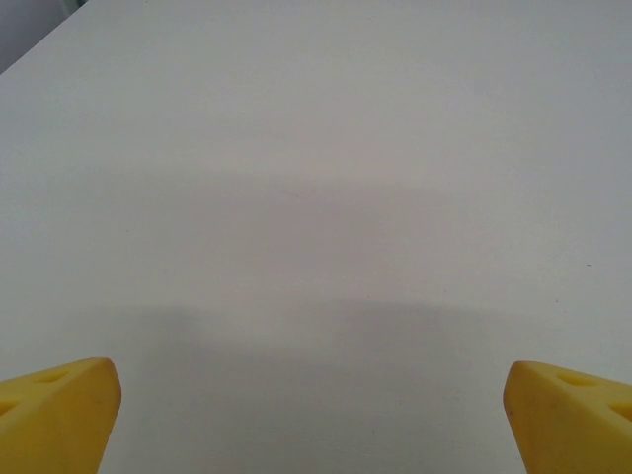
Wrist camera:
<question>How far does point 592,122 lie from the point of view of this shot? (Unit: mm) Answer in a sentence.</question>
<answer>Point 592,122 appears at a camera distance of 251 mm.</answer>
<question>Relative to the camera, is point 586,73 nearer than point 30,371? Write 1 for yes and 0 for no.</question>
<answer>0</answer>
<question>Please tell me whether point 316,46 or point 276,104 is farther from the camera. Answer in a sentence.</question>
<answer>Out of point 316,46 and point 276,104, the one further from the camera is point 316,46.</answer>
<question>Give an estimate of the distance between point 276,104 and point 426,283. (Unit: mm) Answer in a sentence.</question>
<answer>Going straight from point 276,104 to point 426,283 covers 164 mm.</answer>
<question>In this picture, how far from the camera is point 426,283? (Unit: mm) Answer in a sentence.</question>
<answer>In camera coordinates, point 426,283 has a depth of 179 mm.</answer>
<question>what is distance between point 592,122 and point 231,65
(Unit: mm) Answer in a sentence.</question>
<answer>The direct distance between point 592,122 and point 231,65 works out to 259 mm.</answer>
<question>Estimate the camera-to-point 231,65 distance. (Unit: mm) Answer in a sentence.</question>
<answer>In camera coordinates, point 231,65 has a depth of 301 mm.</answer>
